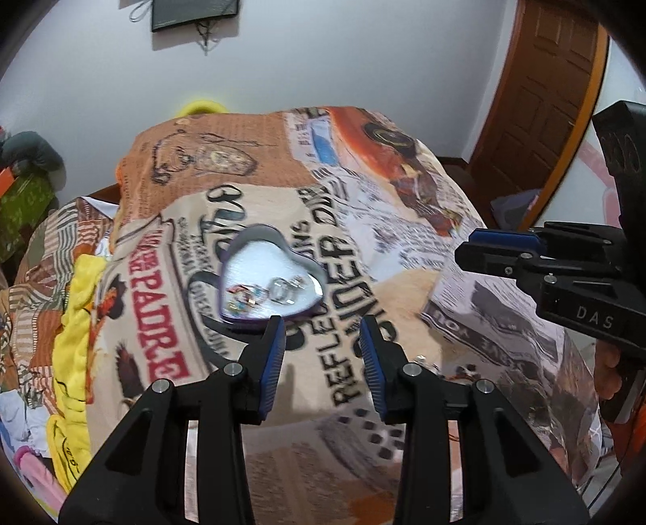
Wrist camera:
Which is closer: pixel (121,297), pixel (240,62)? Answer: The nearer one is pixel (121,297).
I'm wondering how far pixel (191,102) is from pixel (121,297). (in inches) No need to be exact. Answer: Looks like 47 inches.
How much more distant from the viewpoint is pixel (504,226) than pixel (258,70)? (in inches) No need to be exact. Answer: About 15 inches.
